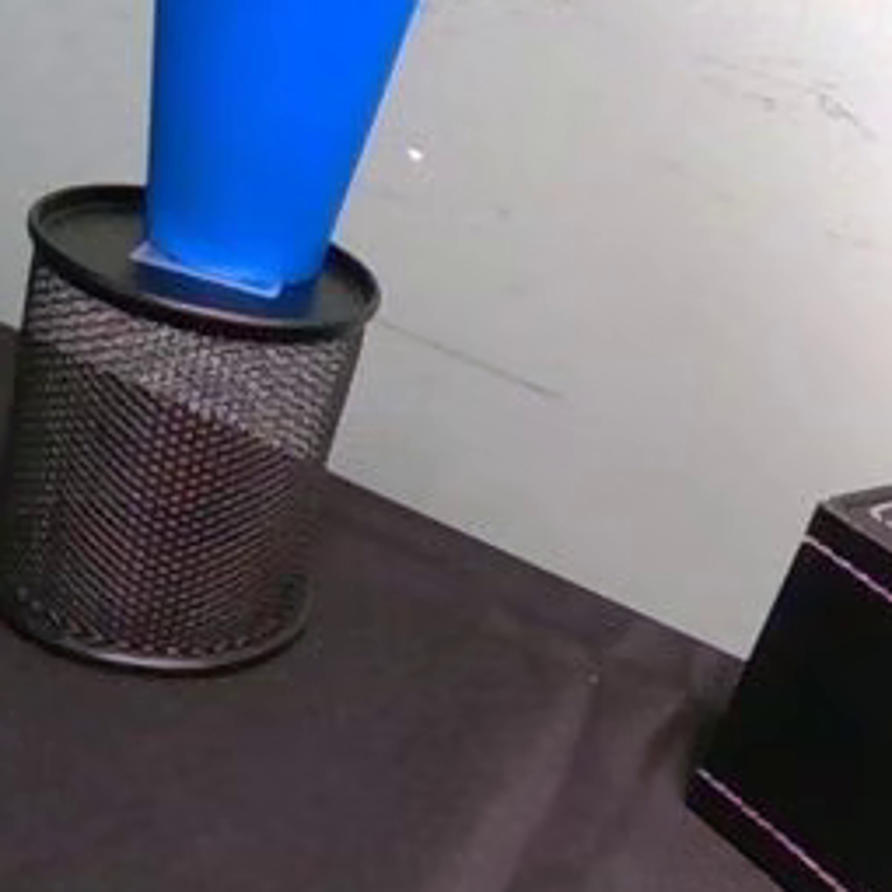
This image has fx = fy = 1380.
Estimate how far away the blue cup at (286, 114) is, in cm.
31.0
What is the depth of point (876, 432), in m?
0.660
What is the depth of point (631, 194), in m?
0.659
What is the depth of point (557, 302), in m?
0.693
